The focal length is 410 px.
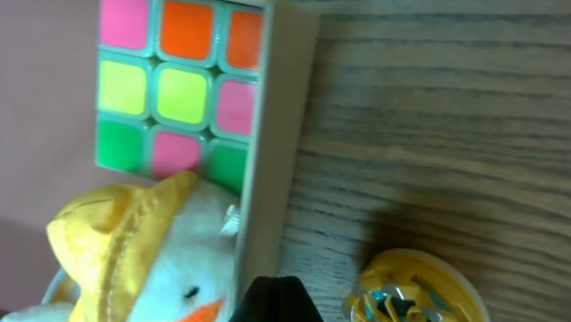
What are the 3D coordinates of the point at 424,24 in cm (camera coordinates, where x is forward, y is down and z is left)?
(15.5, -5.1, -5.2)

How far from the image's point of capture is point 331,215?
18.5cm

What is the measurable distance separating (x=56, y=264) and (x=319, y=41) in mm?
181

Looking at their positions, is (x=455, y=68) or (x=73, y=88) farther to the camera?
(x=73, y=88)

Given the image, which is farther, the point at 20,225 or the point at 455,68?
the point at 20,225

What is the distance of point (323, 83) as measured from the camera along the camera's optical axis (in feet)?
0.551

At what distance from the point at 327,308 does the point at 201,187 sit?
111mm

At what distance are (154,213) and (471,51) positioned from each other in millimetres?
127

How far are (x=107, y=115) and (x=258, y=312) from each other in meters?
0.084

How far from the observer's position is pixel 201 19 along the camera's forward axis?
0.369 feet

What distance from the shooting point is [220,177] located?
0.126 metres

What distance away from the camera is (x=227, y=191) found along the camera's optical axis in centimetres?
12.6

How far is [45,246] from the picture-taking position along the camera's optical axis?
0.218 meters

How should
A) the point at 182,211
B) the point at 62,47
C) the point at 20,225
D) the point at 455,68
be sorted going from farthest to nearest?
the point at 20,225, the point at 62,47, the point at 455,68, the point at 182,211

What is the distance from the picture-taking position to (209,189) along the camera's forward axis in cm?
12.1

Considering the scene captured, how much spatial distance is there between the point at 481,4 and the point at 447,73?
1.04 inches

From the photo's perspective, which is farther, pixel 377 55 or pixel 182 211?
pixel 377 55

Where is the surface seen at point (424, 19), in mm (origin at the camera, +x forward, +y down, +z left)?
(154, -53, -52)

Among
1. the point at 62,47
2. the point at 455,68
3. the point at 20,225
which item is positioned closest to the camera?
the point at 455,68

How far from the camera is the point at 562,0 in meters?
0.145

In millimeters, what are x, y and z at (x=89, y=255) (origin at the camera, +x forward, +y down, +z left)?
(102, 24, 49)

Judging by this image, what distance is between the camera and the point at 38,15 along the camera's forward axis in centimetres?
17.9

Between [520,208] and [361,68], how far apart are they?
0.086 meters
